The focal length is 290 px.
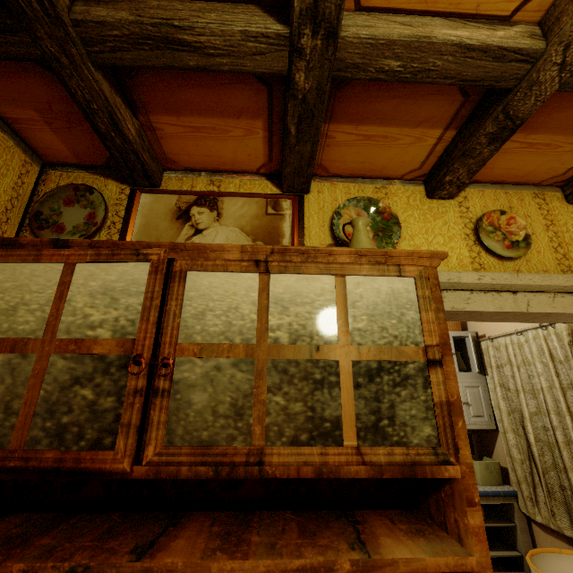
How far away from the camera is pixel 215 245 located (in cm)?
95

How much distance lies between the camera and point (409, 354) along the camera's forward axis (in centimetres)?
89

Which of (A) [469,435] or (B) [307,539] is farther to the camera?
(A) [469,435]

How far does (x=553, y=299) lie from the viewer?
56.9 inches

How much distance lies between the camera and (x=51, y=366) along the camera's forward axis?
79 centimetres

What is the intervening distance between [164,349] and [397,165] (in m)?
1.50

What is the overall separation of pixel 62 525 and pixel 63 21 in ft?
5.04

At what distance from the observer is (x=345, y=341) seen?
89 cm

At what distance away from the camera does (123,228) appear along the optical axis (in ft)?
4.91

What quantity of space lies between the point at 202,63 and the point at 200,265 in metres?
0.71

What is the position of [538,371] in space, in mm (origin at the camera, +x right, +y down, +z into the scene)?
(2362, 793, 2686)

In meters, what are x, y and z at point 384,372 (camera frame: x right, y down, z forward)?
(0.30, 0.26, 0.87)

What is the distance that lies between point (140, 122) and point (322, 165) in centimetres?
93

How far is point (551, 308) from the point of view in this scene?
1.43 metres

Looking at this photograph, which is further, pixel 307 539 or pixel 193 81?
pixel 193 81

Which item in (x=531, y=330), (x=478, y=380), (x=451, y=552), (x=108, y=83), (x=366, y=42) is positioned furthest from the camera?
(x=478, y=380)

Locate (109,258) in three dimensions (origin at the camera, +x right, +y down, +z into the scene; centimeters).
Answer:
(-55, -9, 89)

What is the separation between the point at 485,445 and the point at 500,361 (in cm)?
114

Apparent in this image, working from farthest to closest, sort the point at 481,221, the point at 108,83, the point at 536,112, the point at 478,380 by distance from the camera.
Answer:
the point at 478,380 > the point at 481,221 > the point at 536,112 > the point at 108,83

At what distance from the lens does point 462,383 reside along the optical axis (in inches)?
134

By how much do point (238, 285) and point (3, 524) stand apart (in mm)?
1019

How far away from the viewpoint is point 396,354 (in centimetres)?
89

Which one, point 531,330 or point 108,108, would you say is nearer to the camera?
point 108,108
